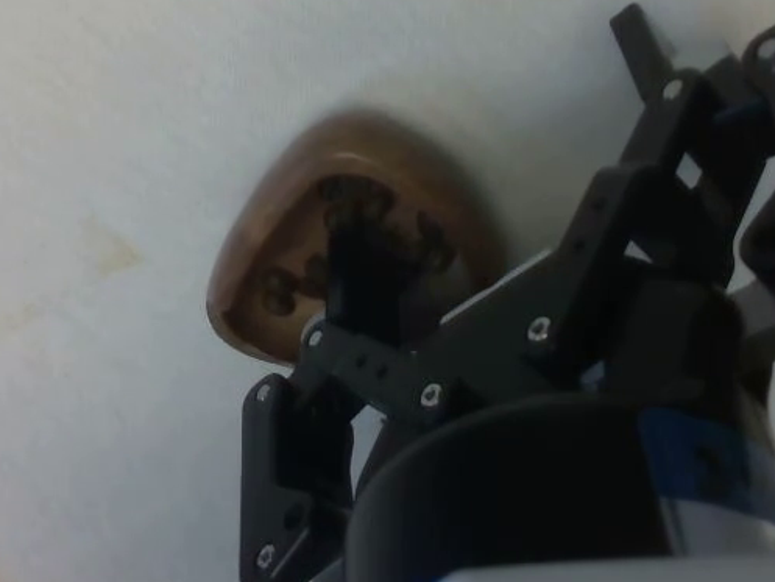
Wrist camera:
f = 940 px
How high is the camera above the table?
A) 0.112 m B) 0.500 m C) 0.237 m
C)
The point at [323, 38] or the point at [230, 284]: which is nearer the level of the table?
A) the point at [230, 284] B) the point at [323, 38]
B)
